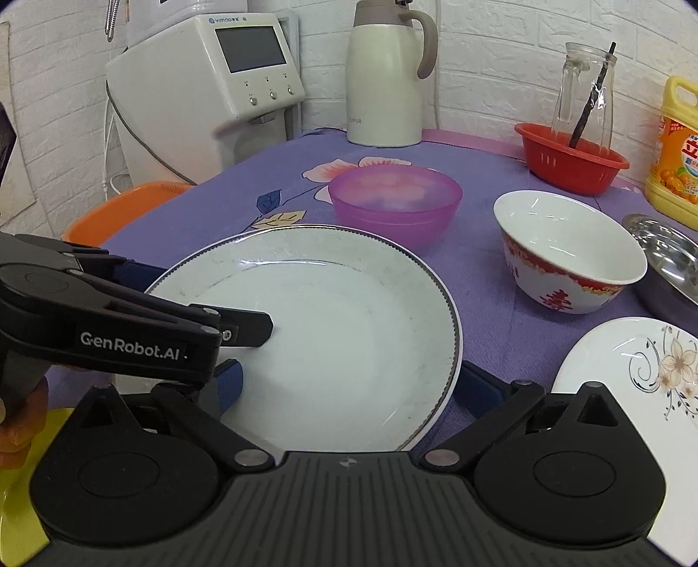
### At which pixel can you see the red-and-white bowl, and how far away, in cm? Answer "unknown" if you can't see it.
(567, 253), 20.5 cm

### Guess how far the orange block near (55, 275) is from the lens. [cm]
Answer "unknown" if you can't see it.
unknown

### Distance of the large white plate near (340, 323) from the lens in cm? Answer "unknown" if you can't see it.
16.2

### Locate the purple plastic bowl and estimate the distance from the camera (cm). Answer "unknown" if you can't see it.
(395, 201), 27.0 cm

